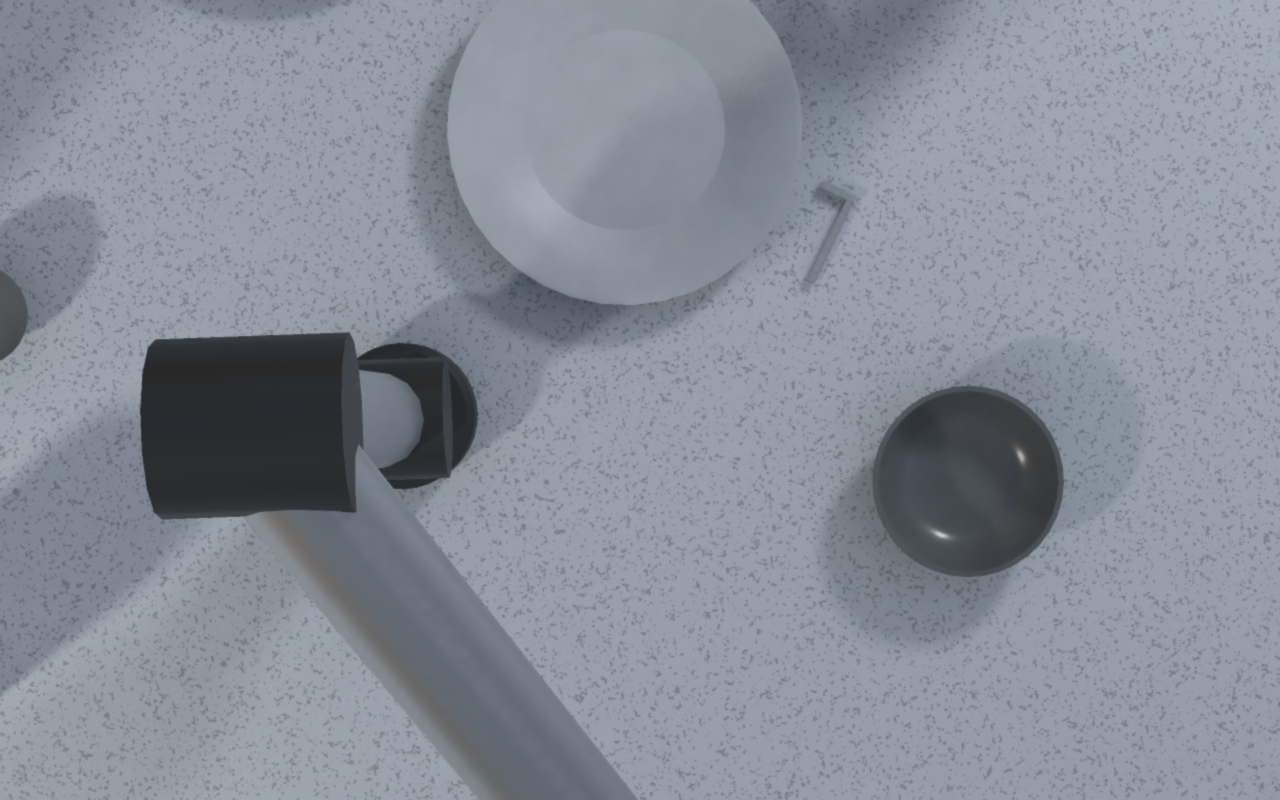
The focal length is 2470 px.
The hex key located at (833,229) is at a depth of 1.4 metres.
A straight line from the plate located at (624,141) to the bowl located at (968,481) would be 0.3 metres long.
By my estimate, the bowl located at (968,481) is 1.4 metres from the camera.
The camera is separated from the plate located at (624,141) by 1.4 metres.
The surface at (1023,486) and the hex key located at (833,229) sit about 0.2 metres from each other.
